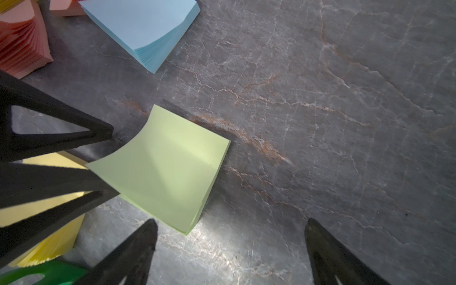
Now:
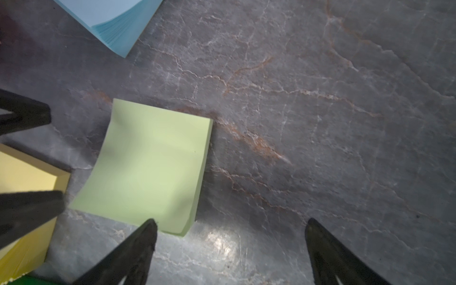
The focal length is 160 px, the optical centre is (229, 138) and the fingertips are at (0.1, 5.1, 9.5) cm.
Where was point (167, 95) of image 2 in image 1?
[188, 104]
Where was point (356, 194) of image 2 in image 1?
[351, 193]
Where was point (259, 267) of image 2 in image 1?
[264, 257]
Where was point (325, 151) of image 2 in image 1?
[322, 154]
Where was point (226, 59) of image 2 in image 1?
[238, 76]
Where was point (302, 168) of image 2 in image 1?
[302, 169]
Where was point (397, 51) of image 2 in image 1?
[382, 72]
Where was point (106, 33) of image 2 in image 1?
[143, 54]
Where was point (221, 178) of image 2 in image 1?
[232, 176]
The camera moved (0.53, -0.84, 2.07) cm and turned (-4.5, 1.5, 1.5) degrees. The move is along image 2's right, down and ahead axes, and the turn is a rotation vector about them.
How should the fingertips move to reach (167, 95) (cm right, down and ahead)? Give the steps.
Same point in image 1: (188, 104)
Lens distortion: small
Corrected for the turn = (188, 104) rotated by (4.5, -1.5, -1.5) degrees = (182, 91)
Disparity in x = 182 - 167 = 15 px
Pixels from centre = 182 - 229 = -47 px
Depth = (focal length × move right - pixels from centre × move ahead) / disparity = (160 × 0.53 - (-47) × 2.07) / 15 = (84.8 - (-97.29)) / 15 = 182.09 / 15 = 12.1 cm
Right of the camera ≈ -4.6 cm
Down from the camera ≈ -3.1 cm
From the fingertips = (right, down, depth) - fingertips = (-4.6, -3.1, 12.1) - (0.1, 5.1, 9.5) = (-4.7, -8.2, 2.6) cm
Would the fingertips close on that exact spot? no
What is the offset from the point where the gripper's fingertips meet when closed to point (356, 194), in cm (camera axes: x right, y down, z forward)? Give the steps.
Same point in image 1: (351, 193)
Lens distortion: small
Corrected for the turn = (351, 193) rotated by (4.5, -1.5, -1.5) degrees = (343, 175)
Disparity in y = 175 - 194 = -19 px
Pixels from centre = 175 - 138 = 37 px
Depth = (focal length × move down - pixels from centre × move ahead) / disparity = (160 × (-0.84) - 37 × 2.07) / (-19) = (-134.4 - 76.59) / (-19) = -210.99 / (-19) = 11.1 cm
Right of the camera ≈ 8.9 cm
Down from the camera ≈ 3.6 cm
From the fingertips = (right, down, depth) - fingertips = (8.9, 3.6, 11.1) - (0.1, 5.1, 9.5) = (8.8, -1.5, 1.6) cm
Would the fingertips close on that exact spot? no
